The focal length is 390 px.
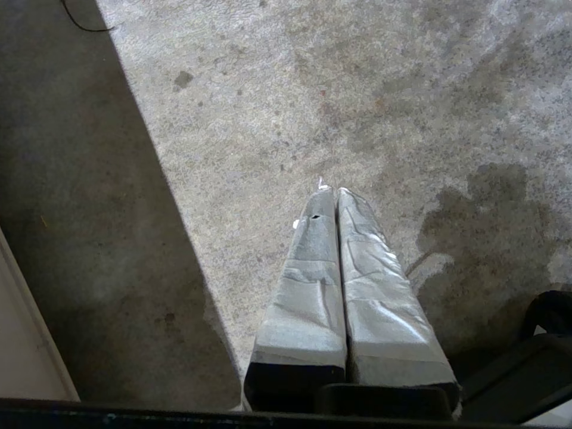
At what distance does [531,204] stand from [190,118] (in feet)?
1.51

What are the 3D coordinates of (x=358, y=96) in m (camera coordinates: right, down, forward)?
(0.092, -0.149, 0.488)

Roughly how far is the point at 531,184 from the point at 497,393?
288 millimetres

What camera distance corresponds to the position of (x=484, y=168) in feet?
1.61

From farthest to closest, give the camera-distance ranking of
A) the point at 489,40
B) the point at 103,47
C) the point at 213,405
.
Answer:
the point at 213,405 → the point at 103,47 → the point at 489,40

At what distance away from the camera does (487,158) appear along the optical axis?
0.49 meters

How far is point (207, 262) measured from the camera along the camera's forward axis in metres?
0.53

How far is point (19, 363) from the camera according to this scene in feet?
1.19

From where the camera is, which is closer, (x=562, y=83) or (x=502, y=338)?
(x=562, y=83)

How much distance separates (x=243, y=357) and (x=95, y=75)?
431mm

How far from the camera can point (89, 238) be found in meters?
0.54

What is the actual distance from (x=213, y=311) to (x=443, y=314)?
0.32 m

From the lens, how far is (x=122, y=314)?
552mm

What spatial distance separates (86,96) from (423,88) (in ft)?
1.43

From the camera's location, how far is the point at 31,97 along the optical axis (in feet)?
1.69

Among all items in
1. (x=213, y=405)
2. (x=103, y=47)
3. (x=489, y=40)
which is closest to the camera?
(x=489, y=40)

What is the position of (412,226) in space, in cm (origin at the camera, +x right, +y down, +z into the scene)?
(16.8, 1.7, 50.7)

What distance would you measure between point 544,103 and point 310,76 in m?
0.30

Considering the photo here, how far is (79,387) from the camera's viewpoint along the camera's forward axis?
576mm

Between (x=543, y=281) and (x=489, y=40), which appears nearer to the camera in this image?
(x=489, y=40)

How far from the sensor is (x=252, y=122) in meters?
0.50

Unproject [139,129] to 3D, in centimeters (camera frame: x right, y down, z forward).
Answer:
(-19.2, -11.1, 51.2)
